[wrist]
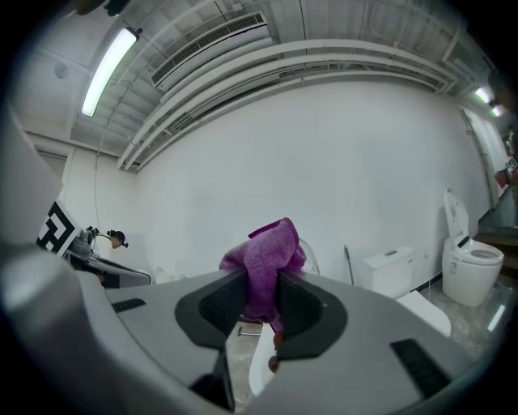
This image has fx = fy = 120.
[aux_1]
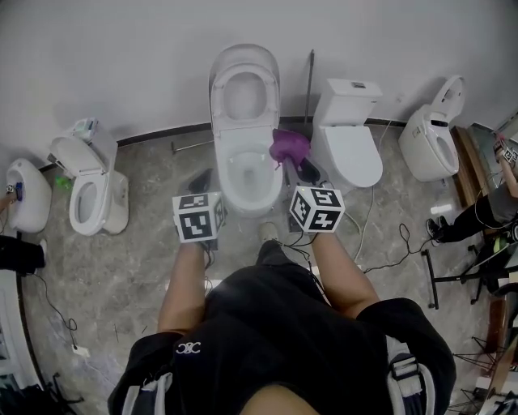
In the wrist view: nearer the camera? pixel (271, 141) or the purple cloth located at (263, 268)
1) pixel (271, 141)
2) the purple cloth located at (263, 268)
2)
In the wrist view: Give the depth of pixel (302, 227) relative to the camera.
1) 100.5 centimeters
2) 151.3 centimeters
1)
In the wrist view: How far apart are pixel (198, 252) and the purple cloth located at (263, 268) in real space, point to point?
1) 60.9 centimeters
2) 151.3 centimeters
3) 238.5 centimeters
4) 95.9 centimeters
2)
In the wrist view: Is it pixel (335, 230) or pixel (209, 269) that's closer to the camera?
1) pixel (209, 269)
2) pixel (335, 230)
2)
